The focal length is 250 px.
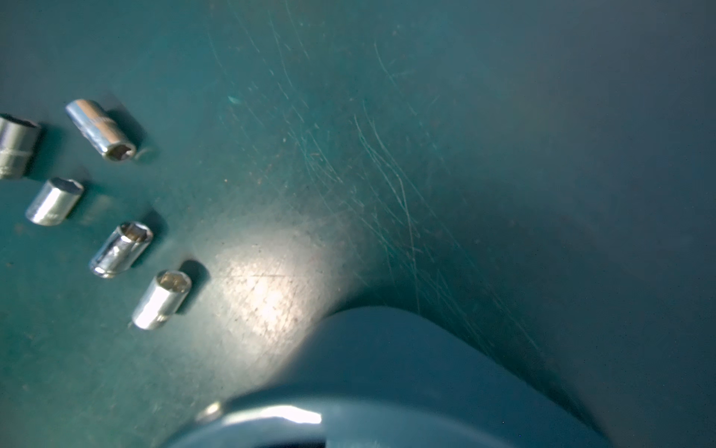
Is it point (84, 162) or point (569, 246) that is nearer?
point (569, 246)

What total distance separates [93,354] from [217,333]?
0.214 feet

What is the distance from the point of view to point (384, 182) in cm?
9.7

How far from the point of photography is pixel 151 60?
0.109 m

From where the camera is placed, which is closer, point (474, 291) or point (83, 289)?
point (474, 291)

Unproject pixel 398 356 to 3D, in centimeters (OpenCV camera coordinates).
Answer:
(1.2, 3.6, 6.9)

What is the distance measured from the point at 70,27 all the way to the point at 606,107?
224 millimetres

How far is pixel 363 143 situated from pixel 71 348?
6.41 inches

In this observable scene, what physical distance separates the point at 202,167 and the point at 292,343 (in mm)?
79

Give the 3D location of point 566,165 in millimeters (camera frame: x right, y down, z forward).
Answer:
(75, -17, 89)

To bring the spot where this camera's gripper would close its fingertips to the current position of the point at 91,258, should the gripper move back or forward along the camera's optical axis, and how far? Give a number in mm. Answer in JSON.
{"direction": "forward", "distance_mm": 20}

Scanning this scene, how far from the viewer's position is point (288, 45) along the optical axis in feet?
0.332

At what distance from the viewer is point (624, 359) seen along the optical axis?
0.289ft

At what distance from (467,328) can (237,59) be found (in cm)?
13.6

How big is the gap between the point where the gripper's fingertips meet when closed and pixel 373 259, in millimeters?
36

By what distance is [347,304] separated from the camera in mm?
101

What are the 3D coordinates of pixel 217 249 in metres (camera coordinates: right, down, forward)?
(-0.059, 0.013, 0.107)

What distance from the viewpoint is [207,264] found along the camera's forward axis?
0.108 metres

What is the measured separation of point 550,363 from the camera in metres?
0.091

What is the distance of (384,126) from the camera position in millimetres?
97

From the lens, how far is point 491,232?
0.305ft

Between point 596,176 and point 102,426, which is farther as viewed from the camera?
point 102,426

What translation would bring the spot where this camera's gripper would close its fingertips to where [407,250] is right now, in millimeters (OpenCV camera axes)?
(19, -38, 2)

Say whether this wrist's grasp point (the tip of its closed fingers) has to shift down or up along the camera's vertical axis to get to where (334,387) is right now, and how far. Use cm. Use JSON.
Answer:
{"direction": "up", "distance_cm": 1.8}

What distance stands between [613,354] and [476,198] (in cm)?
7.0
